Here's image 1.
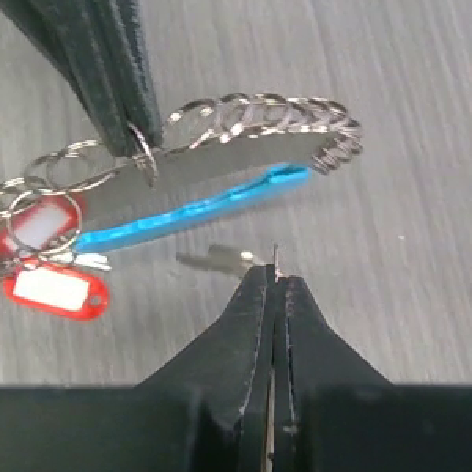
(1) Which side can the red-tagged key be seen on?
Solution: left
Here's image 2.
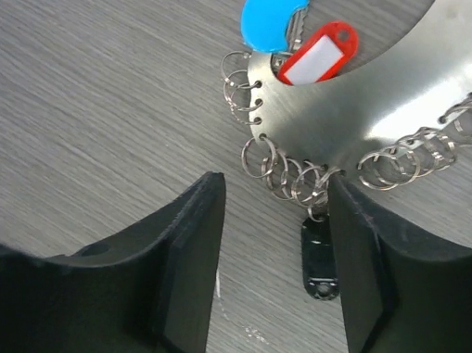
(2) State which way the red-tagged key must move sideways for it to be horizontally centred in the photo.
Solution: left
